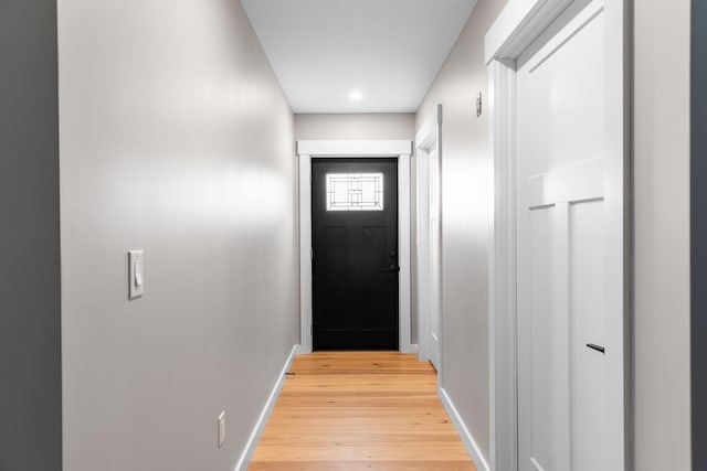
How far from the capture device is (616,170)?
1.11 metres

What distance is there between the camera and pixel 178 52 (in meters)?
1.47

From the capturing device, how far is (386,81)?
141 inches

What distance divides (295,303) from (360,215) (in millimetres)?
1041

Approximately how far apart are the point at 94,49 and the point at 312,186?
368 cm

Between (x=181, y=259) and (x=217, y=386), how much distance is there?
65cm

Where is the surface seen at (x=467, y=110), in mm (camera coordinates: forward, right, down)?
(2557, 607, -663)

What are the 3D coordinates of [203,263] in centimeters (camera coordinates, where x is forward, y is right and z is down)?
(172, -54, 10)

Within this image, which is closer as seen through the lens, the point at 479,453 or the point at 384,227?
the point at 479,453

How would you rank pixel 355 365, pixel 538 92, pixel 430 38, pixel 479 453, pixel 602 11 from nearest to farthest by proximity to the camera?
pixel 602 11, pixel 538 92, pixel 479 453, pixel 430 38, pixel 355 365

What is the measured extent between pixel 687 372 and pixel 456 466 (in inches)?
68.7

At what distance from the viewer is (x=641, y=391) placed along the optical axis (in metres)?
1.06

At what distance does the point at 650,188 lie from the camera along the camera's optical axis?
1.02 metres

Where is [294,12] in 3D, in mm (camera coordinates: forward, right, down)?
(2459, -302, -1140)

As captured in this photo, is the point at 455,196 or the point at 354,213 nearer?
the point at 455,196

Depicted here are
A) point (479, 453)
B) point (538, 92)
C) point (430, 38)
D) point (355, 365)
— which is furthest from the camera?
point (355, 365)

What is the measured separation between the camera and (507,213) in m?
1.99

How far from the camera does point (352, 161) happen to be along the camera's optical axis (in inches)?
183

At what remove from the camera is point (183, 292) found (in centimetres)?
152

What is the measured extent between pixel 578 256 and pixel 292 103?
10.5ft

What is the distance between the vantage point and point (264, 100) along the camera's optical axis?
9.72 ft

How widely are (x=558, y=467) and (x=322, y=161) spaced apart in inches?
137

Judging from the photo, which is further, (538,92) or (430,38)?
(430,38)
